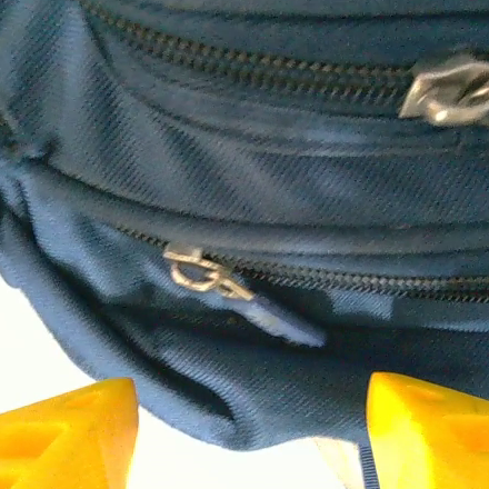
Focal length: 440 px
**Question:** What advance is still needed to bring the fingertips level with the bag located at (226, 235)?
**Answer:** 3 centimeters

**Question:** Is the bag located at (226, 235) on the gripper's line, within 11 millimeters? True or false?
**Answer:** false

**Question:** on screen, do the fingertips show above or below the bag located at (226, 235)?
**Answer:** below

